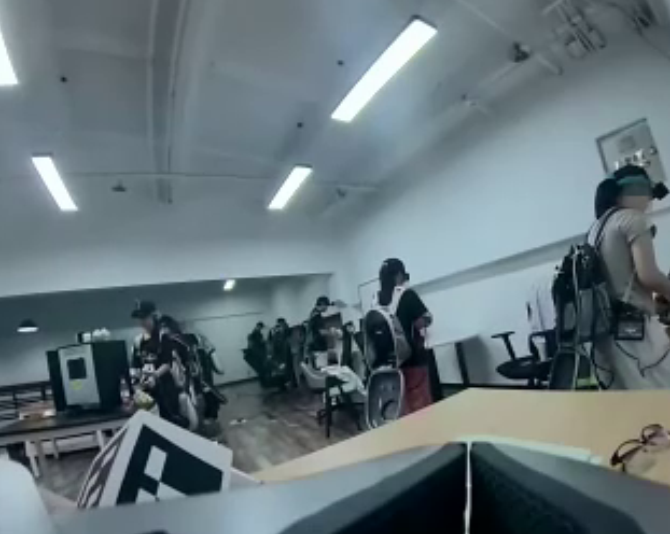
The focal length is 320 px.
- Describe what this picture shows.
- Several people wearing headgear and backpacks stand and work at tables in a white-walled room with long ceiling lights, seen from behind a light wooden tabletop.
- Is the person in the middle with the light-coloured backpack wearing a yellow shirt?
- No, the shirt is black.
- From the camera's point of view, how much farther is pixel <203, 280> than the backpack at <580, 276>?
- about 4.57 m
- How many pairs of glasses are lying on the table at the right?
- There is one pair of glasses on the table.
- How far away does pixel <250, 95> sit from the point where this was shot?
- about 3.40 m
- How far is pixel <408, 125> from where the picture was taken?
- about 3.71 m
